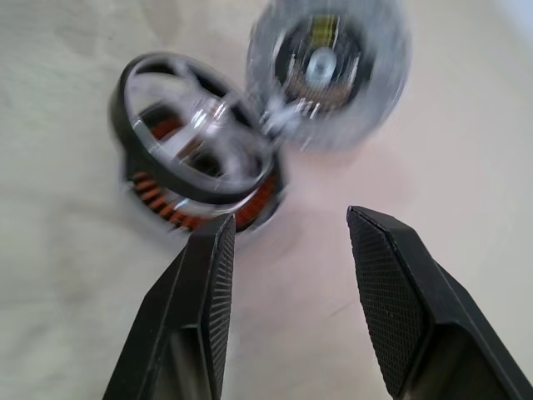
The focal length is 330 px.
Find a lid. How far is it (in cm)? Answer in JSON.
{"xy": [330, 60], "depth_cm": 17.6}
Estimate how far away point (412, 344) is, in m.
0.06
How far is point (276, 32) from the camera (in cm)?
18.2
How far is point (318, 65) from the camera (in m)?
0.18
